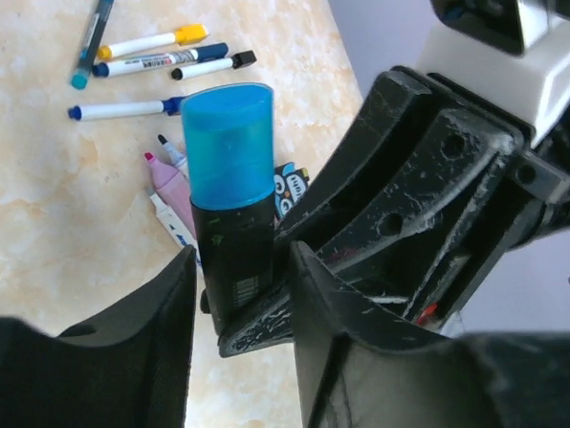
fingertip-nearest of the blue pen cap near (226,112), the yellow cap near (192,33): the blue pen cap
fingers to the pink highlighter near (169,183) forward along the tool axis: 11.9 centimeters
L/R of the pink highlighter near (169,183) w.r.t. gripper: left
